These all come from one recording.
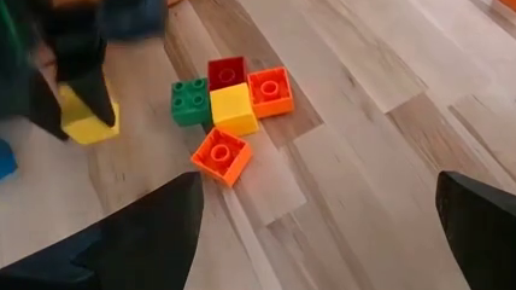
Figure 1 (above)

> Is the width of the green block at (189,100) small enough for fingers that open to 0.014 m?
No.
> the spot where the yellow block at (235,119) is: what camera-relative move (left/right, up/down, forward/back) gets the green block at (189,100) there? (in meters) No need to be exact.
Right 0.04 m, down 0.02 m and back 0.02 m.
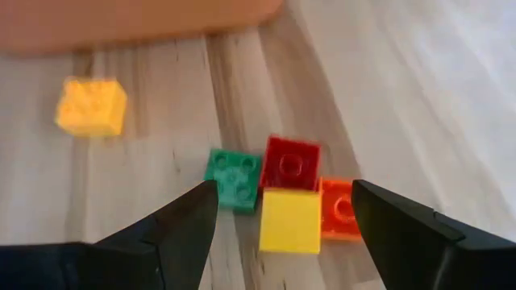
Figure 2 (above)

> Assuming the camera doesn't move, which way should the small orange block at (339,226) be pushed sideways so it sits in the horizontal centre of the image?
Left.
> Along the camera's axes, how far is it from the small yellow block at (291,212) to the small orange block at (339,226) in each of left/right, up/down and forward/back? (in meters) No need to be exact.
Right 0.03 m, down 0.01 m and forward 0.01 m.
